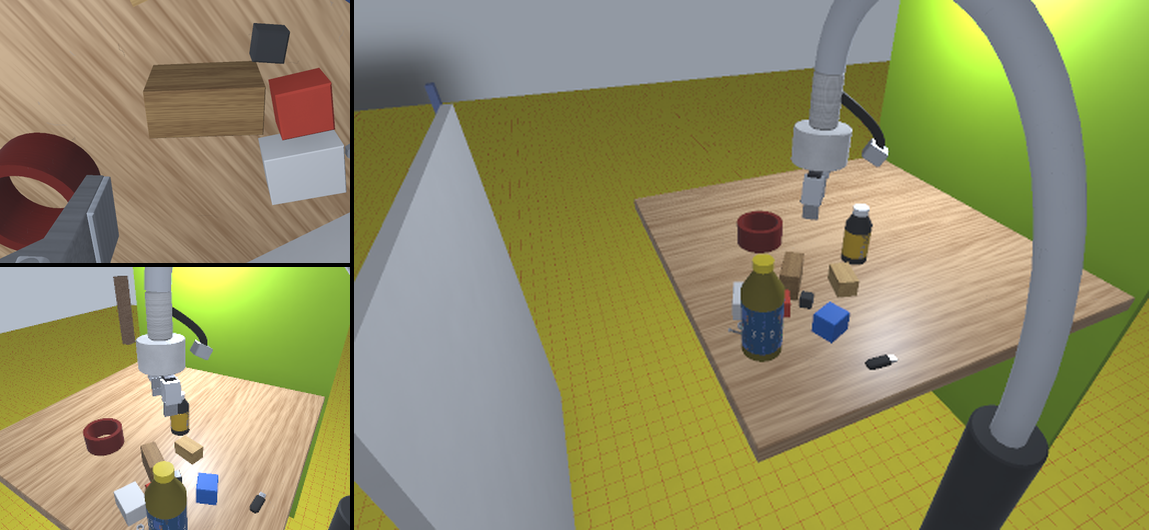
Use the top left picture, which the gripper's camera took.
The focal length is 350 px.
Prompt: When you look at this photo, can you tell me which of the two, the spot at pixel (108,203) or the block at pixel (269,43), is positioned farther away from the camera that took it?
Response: Looks like the block at pixel (269,43).

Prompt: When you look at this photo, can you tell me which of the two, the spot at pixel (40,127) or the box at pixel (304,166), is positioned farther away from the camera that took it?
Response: Looks like the spot at pixel (40,127).

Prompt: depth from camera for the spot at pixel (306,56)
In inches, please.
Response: Maybe 10.1 inches.

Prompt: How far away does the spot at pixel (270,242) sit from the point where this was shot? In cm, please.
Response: Estimated at 35.5 centimeters.

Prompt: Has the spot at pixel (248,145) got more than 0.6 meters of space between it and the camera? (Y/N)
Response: N

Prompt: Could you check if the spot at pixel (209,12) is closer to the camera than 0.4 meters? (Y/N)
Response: Y

